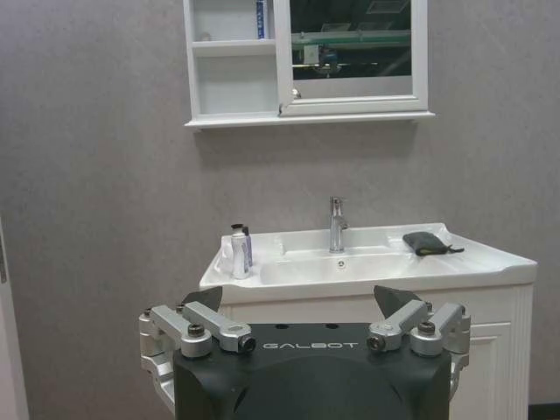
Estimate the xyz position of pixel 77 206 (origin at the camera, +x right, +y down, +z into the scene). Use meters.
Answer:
(-0.688, -0.026, 1.156)

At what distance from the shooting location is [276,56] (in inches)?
40.75

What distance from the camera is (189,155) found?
3.774 feet

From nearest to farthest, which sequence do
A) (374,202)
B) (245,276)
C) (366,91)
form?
(245,276)
(366,91)
(374,202)

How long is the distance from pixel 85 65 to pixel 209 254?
2.410 feet

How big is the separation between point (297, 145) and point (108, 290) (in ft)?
2.71

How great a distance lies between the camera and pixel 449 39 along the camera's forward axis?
113.7 centimetres

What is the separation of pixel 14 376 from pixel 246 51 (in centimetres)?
101.9

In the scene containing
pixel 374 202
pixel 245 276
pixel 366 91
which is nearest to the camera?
pixel 245 276

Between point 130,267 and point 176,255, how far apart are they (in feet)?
0.53

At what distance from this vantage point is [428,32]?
1131 mm

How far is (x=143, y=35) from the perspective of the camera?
1.10 metres

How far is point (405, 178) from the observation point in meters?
1.19

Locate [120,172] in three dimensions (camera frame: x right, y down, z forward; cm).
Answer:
(-53.8, -13.9, 114.7)

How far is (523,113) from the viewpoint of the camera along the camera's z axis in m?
1.18

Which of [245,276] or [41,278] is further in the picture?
[41,278]

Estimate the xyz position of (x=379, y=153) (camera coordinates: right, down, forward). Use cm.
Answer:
(33.4, -20.8, 117.7)

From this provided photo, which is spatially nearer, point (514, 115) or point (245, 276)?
point (245, 276)

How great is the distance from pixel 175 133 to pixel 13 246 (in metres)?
0.68

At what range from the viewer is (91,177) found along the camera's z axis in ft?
3.76

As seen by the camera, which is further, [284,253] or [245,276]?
[284,253]

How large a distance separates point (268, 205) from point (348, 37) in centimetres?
59.1

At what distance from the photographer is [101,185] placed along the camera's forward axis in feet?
3.77
